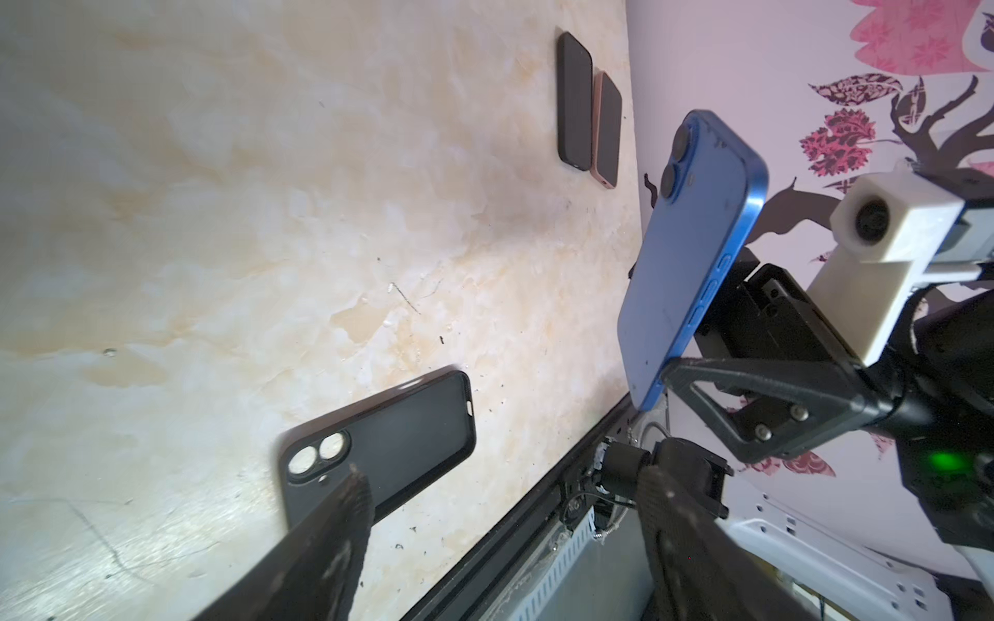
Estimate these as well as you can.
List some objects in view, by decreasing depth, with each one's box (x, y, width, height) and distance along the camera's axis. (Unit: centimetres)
- black smartphone: [591, 72, 31, 116], 51.8 cm
- black phone case: [557, 32, 36, 139], 46.4 cm
- black smartphone: [557, 32, 36, 139], 44.4 cm
- black phone case: [277, 369, 199, 159], 26.5 cm

